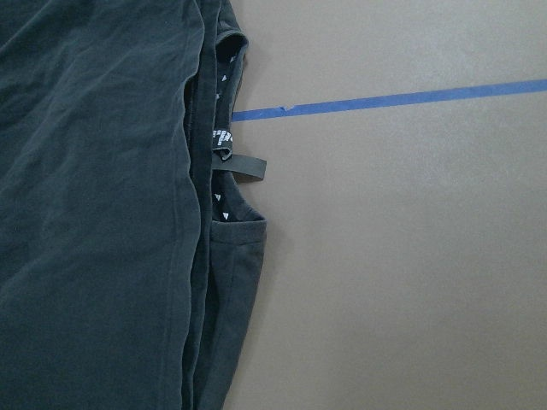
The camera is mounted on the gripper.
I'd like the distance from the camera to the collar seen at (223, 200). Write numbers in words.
thirty-one centimetres
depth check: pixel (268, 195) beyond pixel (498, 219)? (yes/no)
yes
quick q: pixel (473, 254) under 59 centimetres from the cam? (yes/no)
yes
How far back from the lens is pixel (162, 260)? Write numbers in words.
twenty-nine centimetres
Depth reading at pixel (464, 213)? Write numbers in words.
twenty-six centimetres
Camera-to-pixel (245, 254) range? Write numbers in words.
twenty-seven centimetres
